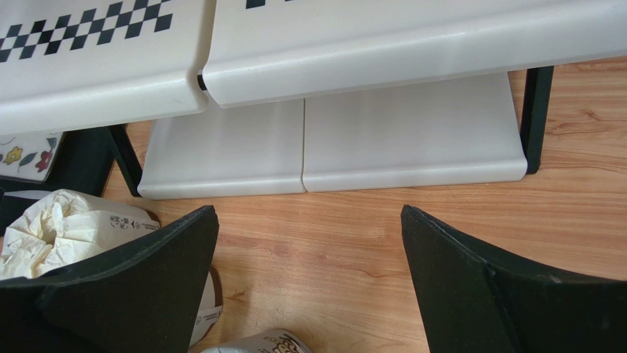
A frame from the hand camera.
In the real scene, the bottom tier located at (412, 140) and the spot at (308, 109) are separated by 5.1 inches, point to point.
Along the camera's viewing axis, the bottom tier located at (412, 140) is 13.6 inches out.
The depth at the spot at (470, 183) is 13.2 inches.
